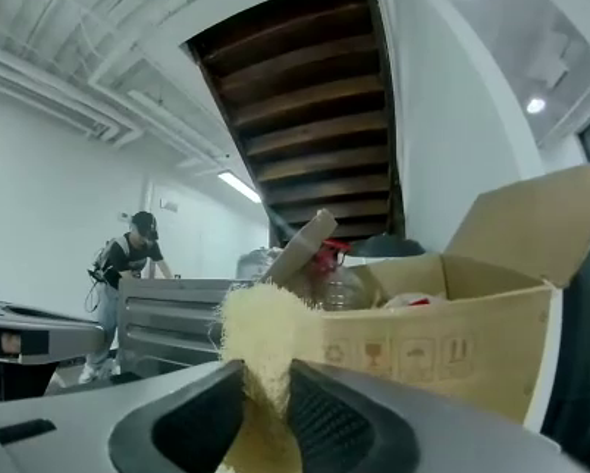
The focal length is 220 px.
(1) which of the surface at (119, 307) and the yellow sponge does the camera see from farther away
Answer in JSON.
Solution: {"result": "surface at (119, 307)"}
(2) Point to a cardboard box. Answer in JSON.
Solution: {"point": [461, 326]}
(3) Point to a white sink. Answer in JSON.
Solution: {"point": null}
